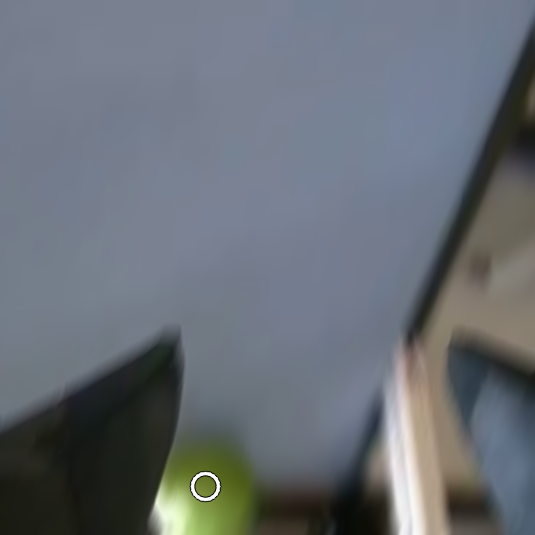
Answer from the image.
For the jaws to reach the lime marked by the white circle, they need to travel 1.8 inches to the left, 5.1 inches down and 3.7 inches forward.
